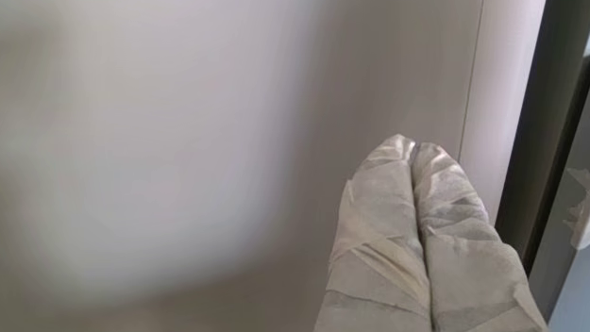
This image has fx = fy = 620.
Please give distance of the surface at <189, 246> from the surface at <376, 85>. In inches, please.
7.8in.

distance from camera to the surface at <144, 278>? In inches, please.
20.3in.

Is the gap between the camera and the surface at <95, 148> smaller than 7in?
No.

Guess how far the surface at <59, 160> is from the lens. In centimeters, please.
41.2cm.

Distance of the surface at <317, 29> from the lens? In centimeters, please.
42.6cm.

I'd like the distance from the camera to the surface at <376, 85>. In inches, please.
18.9in.

